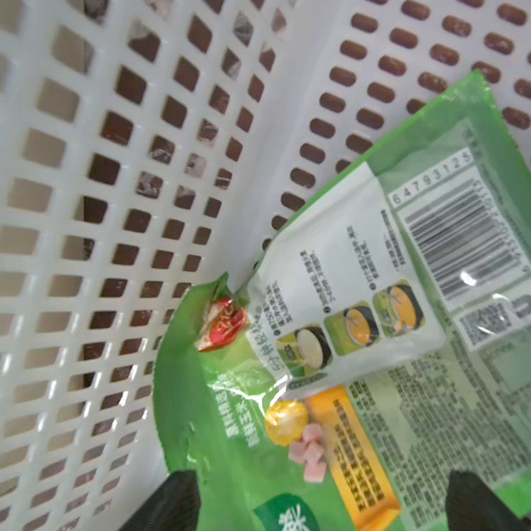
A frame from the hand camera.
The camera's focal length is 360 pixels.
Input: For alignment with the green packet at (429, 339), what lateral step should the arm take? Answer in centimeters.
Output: Around 3.7 cm right.
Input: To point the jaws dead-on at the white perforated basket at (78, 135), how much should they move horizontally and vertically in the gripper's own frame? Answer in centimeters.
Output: It's 5.8 cm left and 8.0 cm up.
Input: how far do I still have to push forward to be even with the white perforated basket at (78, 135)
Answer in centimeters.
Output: 2.7 cm in the pointing direction.
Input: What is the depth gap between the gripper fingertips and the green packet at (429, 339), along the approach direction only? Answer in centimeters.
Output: Approximately 4.1 cm.
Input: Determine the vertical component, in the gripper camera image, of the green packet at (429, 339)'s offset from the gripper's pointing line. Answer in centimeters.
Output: Roughly 1.7 cm up.
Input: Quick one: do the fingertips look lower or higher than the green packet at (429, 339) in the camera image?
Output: In the camera image, the fingertips appear lower than the green packet at (429, 339).
